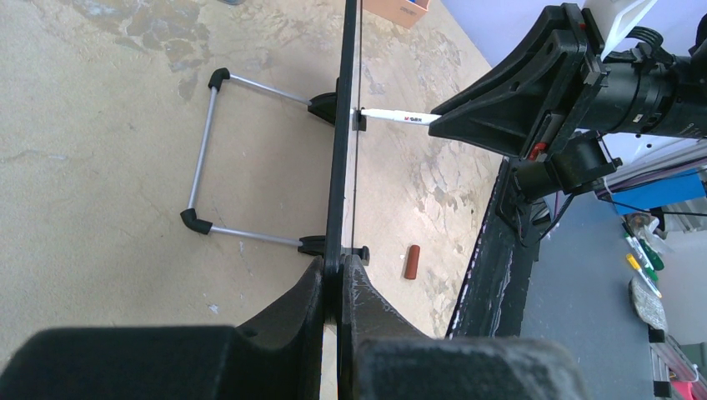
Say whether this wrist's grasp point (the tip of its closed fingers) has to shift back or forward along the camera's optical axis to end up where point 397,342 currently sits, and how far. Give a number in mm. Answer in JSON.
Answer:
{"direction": "back", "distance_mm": 115}

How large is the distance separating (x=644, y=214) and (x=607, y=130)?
839 mm

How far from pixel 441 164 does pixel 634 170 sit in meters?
0.570

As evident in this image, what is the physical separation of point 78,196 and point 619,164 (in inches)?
23.21

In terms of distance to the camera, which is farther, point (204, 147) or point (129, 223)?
point (204, 147)

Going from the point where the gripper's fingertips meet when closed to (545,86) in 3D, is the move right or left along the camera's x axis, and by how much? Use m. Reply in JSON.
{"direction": "right", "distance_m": 0.137}

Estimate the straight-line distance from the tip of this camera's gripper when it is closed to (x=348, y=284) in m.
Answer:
0.038

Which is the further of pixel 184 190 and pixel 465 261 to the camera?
pixel 465 261

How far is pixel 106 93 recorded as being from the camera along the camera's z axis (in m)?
0.275

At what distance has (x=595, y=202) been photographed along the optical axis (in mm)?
834

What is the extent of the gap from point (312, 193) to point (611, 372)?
62.0 cm

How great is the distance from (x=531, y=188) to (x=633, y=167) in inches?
15.34

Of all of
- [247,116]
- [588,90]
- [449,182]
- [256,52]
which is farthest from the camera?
[449,182]

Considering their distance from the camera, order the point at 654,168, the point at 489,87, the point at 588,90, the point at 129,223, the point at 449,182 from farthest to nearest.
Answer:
the point at 654,168 > the point at 449,182 > the point at 489,87 > the point at 129,223 > the point at 588,90

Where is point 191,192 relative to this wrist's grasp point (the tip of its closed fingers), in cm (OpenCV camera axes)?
(-12.7, -3.4, 14.0)

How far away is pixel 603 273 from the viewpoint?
72.1 centimetres

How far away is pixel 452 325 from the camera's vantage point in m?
0.418

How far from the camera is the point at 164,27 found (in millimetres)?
323

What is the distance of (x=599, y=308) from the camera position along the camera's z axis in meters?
0.657

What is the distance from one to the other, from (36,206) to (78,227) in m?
0.026

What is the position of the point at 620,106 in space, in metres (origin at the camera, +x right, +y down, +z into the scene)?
(0.182, -0.067, 0.245)

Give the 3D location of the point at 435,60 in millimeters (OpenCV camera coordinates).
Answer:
(130, -242, 604)

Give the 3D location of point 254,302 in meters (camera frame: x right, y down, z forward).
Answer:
(-0.085, 0.080, 0.291)

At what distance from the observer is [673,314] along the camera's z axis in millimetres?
932

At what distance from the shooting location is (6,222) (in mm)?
217

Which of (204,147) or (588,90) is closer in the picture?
(588,90)

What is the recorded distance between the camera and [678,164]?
0.738 meters
